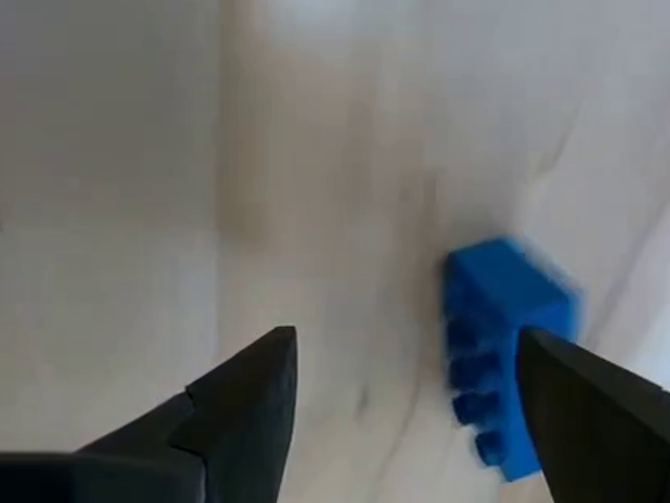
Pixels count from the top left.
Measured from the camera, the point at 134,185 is 110 millimetres away.
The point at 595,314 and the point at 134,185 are 153 millimetres apart.
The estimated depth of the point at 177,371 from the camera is 137 millimetres.
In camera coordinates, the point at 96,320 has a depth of 123 millimetres.
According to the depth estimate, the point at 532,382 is 93 millimetres from the camera.
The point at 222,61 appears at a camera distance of 104 millimetres.
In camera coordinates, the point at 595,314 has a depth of 175 millimetres.
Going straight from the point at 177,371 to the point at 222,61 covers 79 millimetres.
